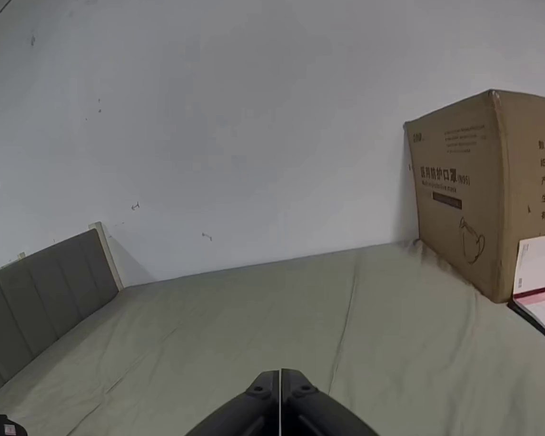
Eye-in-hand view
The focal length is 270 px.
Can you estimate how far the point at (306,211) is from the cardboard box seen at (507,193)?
77.7 cm
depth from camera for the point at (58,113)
117.7 cm
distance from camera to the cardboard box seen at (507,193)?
44.3 cm
